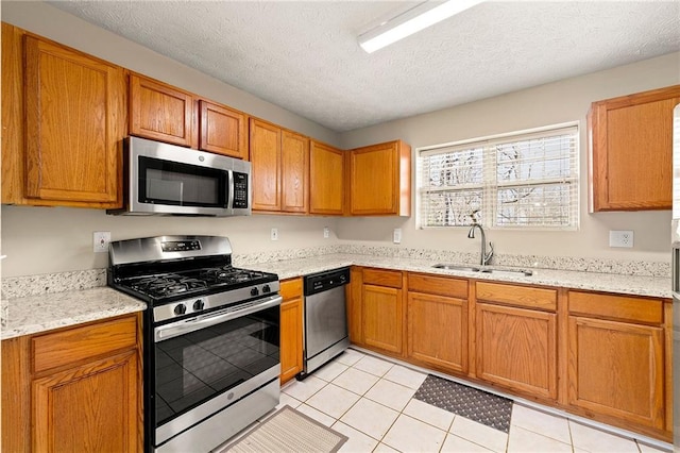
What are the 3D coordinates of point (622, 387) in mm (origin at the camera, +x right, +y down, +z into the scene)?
(1756, 1002, 1824)

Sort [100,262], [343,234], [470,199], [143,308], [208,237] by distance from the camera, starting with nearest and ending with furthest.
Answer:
[143,308] → [100,262] → [208,237] → [470,199] → [343,234]

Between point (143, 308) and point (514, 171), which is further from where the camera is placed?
point (514, 171)

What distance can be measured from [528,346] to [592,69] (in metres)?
2.19

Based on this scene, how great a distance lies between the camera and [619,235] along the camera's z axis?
224 centimetres

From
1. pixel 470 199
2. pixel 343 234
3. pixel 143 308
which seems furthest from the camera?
pixel 343 234

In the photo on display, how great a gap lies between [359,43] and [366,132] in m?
1.86

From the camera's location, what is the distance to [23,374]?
119 cm

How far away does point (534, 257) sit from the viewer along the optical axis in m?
2.59

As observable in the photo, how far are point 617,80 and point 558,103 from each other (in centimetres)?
38

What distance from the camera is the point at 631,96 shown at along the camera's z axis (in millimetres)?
1967

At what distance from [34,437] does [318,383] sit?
66.8 inches

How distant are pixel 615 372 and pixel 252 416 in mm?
2340

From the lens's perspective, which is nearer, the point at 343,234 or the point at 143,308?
the point at 143,308

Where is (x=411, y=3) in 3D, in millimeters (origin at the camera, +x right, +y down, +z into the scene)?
(391, -1215, 1600)

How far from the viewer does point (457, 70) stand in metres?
2.33

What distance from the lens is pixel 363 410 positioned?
82.0 inches

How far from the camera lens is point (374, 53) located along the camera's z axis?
212 cm

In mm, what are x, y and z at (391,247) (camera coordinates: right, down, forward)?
(607, 244, 3451)

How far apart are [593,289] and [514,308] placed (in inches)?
19.1

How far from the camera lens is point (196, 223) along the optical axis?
2396 mm

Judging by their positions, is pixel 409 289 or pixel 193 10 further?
pixel 409 289

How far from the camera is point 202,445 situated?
167 cm
